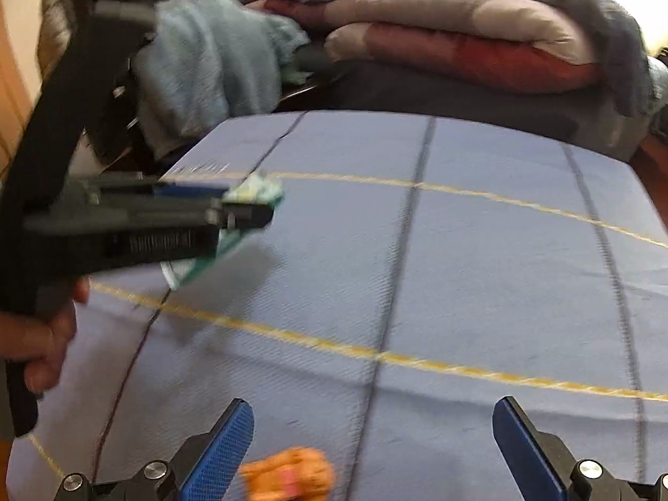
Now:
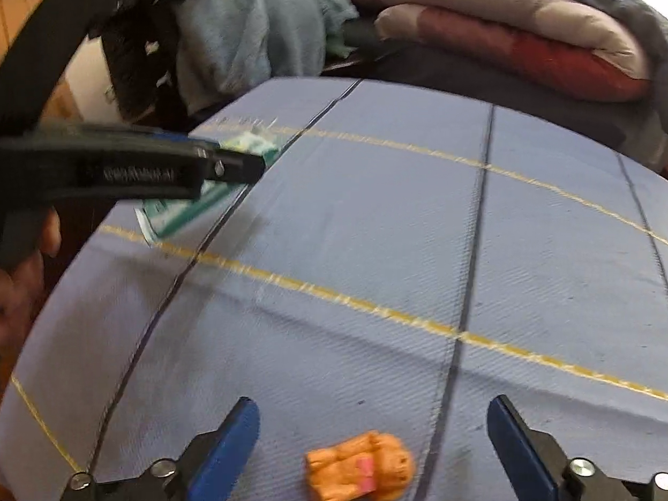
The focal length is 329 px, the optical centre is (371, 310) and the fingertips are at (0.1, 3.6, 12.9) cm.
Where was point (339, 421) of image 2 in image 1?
[273, 439]
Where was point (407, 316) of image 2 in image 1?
[331, 343]
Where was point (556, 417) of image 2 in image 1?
[479, 425]
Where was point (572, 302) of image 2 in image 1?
[501, 308]
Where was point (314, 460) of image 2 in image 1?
[247, 471]
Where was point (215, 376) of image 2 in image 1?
[179, 409]
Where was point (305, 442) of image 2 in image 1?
[248, 458]
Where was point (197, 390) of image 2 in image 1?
[168, 421]
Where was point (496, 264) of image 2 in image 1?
[420, 283]
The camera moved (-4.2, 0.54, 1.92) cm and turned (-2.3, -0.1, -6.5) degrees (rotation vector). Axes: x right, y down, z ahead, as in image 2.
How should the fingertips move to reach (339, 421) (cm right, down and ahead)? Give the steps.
In image 1: (273, 439)
Lens distortion: too large to triangulate
Estimated depth ≈ 13.8 cm
Right of the camera ≈ -1.4 cm
Down from the camera ≈ 4.9 cm
Offset = (right, down, depth) - fingertips = (-1.4, 4.9, 13.8) - (0.1, 3.6, 12.9) = (-1.5, 1.3, 0.9) cm
Is that point where the fingertips would close? maybe
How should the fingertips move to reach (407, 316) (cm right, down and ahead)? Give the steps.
In image 1: (331, 343)
Lens distortion: small
Without the rotation = (331, 343) rotated by (2.3, 0.1, 6.5) degrees = (329, 325)
Disparity in x = 329 - 407 = -78 px
Pixels from centre = 329 - 371 = -42 px
Depth = (focal length × move right - pixels from centre × move ahead) / disparity = (329 × (-4.2) - (-42) × 1.92) / (-78) = (-1381.8 - (-80.64)) / (-78) = -1301.16 / (-78) = 16.7 cm
Right of the camera = (x - centre x) × depth / focal length = (407 - 371) × 16.7 / 329 = 1.8 cm
Down from the camera = (y - centre y) × depth / focal length = (316 - 310) × 16.7 / 329 = 0.3 cm
Offset = (right, down, depth) - fingertips = (1.8, 0.3, 16.7) - (0.1, 3.6, 12.9) = (1.7, -3.3, 3.8) cm
Is that point where the fingertips would close? no
